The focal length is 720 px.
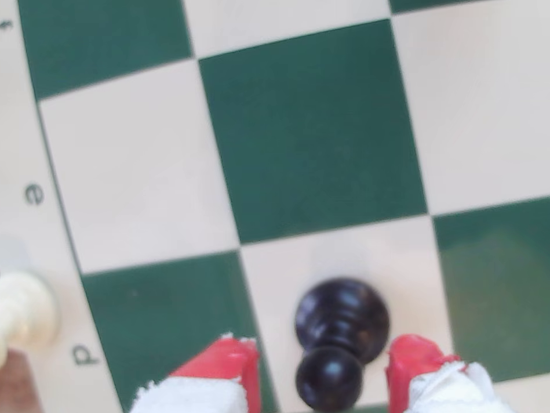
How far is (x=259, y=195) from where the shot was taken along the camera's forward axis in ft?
0.45

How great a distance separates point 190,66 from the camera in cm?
13.2

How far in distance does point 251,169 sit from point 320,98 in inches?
0.74

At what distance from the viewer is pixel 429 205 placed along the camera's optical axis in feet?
0.43

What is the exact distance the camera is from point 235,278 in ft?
0.46

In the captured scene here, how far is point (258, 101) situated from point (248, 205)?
0.02 meters

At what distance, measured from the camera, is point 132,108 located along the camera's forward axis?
136mm

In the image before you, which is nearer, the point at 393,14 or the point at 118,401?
the point at 393,14

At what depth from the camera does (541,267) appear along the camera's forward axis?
0.13 m

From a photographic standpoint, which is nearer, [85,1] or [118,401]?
[85,1]

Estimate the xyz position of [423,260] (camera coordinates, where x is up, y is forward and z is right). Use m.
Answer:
(-0.010, 0.133, 0.028)

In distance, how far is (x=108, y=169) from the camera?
0.14 m

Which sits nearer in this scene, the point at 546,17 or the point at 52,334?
the point at 546,17

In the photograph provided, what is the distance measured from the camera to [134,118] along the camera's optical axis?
0.14 meters

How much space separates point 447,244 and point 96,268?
0.07 metres

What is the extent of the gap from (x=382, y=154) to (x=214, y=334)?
0.05 metres

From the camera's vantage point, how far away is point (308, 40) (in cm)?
12.7

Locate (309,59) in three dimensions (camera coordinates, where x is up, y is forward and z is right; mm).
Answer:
(27, 128, 6)

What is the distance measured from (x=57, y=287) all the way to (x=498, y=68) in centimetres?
10.1

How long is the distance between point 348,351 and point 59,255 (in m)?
0.07

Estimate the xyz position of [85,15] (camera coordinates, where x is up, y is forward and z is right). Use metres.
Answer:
(0.038, 0.134, -0.038)
